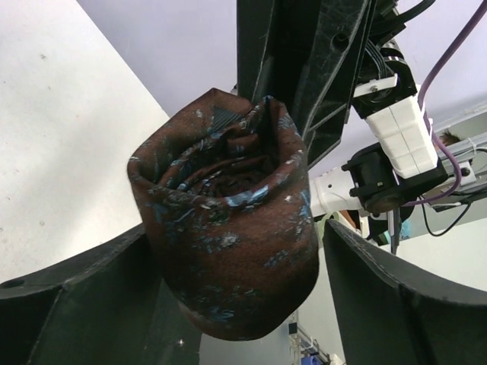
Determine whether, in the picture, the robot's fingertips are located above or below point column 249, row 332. above
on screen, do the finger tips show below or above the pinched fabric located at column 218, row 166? below
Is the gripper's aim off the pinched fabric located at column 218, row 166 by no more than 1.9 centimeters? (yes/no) no
